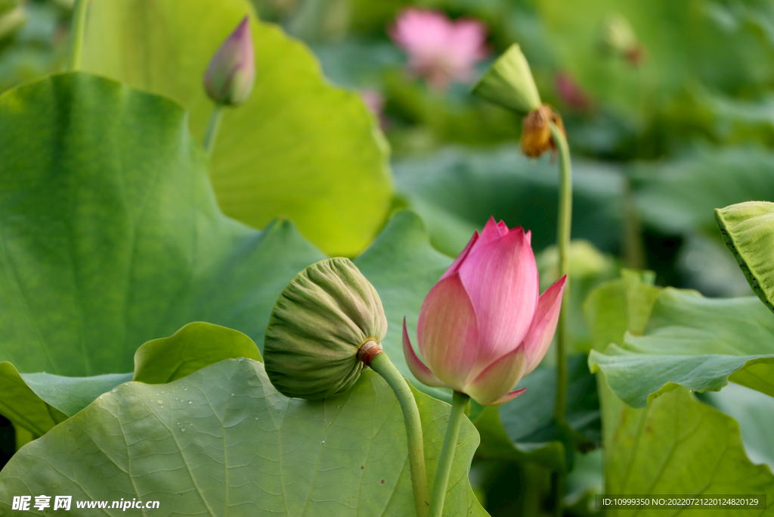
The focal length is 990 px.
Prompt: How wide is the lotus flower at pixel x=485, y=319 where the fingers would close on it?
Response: About 0.101 m

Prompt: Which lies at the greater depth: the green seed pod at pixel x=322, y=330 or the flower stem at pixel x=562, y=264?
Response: The flower stem

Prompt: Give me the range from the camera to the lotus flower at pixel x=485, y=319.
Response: About 0.586 m

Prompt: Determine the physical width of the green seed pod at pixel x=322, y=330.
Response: About 0.089 m

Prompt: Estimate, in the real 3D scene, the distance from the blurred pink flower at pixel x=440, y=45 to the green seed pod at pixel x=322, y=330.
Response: About 1.421 m

